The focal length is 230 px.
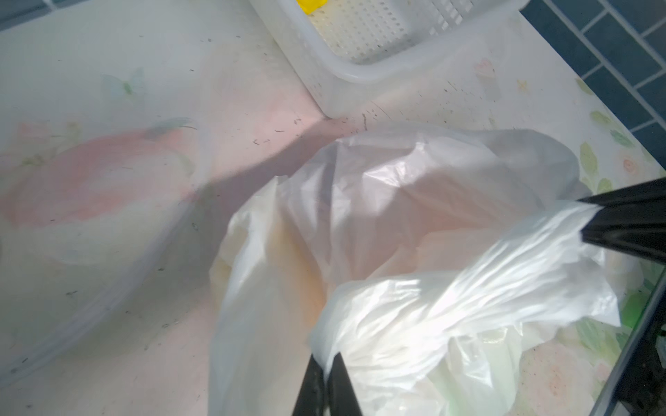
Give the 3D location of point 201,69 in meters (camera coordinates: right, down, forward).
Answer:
(-0.145, -0.175, 0.277)

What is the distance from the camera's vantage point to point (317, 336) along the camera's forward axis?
9.0 centimetres

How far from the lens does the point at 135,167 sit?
24.1 centimetres

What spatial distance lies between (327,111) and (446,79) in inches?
7.86

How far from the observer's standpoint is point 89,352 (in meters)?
0.200

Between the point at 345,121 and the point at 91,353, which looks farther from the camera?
the point at 345,121

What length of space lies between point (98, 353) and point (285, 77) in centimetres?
32.6

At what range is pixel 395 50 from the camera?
0.328 m

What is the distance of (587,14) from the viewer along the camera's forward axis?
1.293 ft

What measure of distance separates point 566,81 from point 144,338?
665mm

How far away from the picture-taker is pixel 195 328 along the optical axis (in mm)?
217

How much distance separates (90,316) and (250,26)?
0.348 meters

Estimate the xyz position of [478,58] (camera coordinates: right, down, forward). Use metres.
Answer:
(0.238, -0.244, 0.360)

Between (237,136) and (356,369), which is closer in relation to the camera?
(356,369)

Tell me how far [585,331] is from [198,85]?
1.792 ft

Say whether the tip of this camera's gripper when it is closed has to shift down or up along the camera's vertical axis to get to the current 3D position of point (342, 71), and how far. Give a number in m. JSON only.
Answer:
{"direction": "up", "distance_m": 0.163}

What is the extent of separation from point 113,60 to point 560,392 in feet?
2.023

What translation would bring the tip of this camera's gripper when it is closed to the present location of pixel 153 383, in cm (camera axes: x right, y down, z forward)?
(-14.8, 7.6, 10.8)

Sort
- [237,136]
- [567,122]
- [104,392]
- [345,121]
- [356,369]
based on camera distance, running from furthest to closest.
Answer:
1. [567,122]
2. [345,121]
3. [237,136]
4. [104,392]
5. [356,369]

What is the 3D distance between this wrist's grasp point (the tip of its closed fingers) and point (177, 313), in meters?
0.185

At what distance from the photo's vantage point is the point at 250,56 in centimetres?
29.2

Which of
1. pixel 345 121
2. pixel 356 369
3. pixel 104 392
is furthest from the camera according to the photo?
pixel 345 121

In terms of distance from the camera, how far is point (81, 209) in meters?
0.224

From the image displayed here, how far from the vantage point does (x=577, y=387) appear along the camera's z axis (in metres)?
0.270

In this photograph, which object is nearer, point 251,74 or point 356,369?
point 356,369

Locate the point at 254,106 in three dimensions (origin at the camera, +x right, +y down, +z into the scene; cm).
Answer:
(-8.4, -13.4, 27.7)

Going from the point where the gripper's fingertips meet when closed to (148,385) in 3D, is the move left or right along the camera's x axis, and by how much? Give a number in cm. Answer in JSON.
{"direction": "left", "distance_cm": 15.1}
